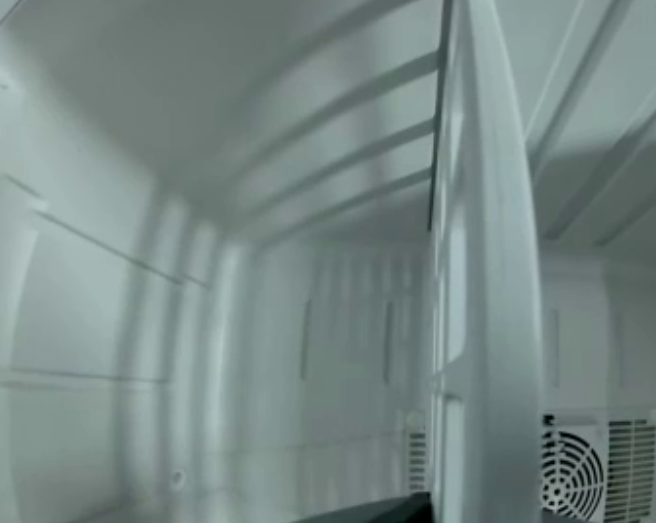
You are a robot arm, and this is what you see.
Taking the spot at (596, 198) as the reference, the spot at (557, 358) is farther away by 0.027 m.
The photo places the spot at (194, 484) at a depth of 0.168 m.
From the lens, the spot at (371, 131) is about 0.131 m away.
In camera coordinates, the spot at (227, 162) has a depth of 0.161 m.
